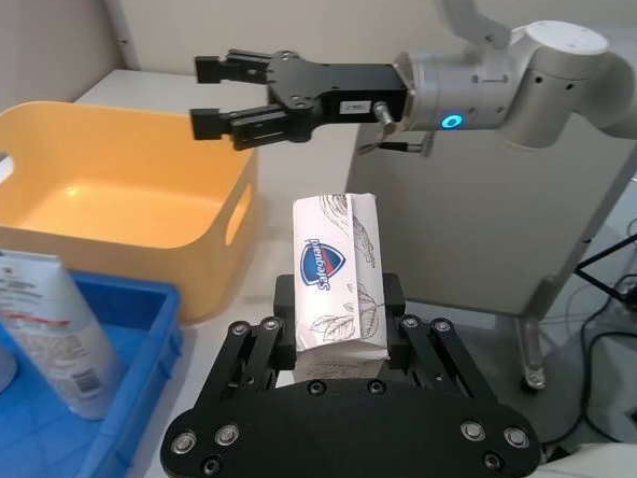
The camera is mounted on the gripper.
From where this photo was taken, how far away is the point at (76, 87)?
0.751 m
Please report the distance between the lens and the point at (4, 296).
0.260 m
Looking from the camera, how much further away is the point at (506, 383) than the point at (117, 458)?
0.884 m
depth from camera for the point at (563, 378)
1.204 m
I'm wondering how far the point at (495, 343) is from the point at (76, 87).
1.249 m
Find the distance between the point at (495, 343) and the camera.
1.275 m
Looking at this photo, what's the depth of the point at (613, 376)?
1.217 m
